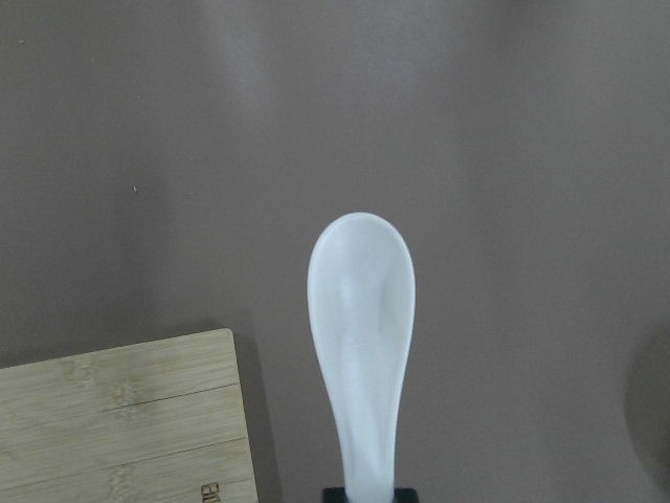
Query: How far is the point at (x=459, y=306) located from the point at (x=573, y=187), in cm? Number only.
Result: 13.3
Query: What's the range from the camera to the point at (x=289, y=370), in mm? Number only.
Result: 305
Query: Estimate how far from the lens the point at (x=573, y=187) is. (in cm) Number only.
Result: 36.6
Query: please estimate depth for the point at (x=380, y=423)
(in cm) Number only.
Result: 16.0
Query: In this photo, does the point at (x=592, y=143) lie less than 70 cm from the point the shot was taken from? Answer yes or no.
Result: Yes
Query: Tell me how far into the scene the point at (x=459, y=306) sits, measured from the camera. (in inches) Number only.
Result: 13.1
